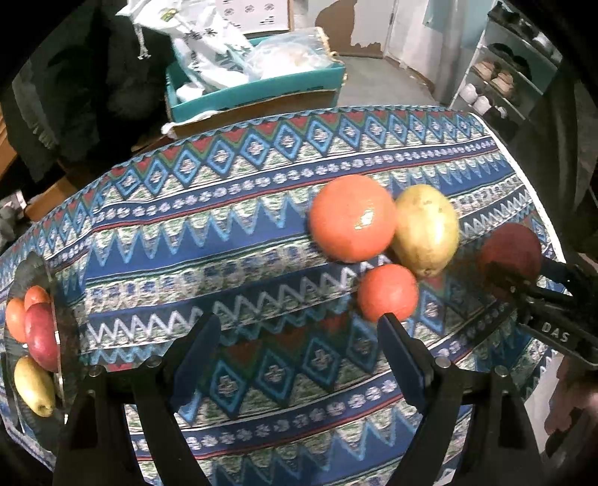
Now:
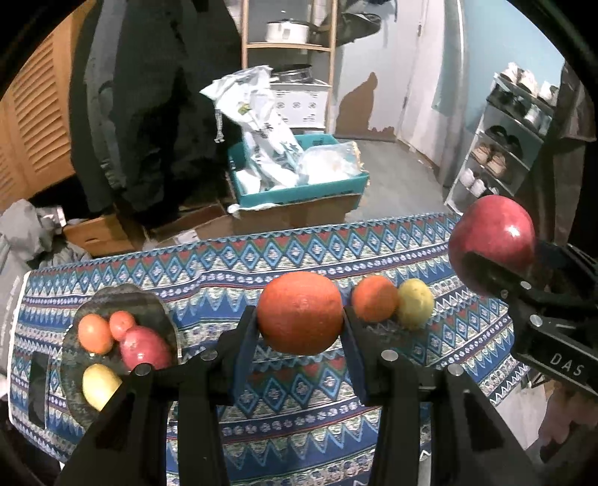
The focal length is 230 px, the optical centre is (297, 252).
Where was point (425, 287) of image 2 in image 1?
[443, 199]
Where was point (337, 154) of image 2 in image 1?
[302, 46]
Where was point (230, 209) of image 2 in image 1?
[164, 130]
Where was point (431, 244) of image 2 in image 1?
[440, 144]
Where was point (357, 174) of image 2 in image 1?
[328, 65]
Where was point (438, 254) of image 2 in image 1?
[451, 157]
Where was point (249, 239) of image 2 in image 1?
[157, 153]
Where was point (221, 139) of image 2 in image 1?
[146, 55]
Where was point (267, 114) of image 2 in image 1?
[208, 19]
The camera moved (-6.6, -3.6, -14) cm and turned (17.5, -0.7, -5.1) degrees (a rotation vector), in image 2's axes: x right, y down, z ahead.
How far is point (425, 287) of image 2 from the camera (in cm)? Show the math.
Match in image 1: (443, 199)
Lens distortion: too large to triangulate
Depth ≈ 29.6 cm
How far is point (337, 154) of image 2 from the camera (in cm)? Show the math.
Match in image 1: (302, 46)
Lens distortion: too large to triangulate
Depth ≈ 56.3 cm
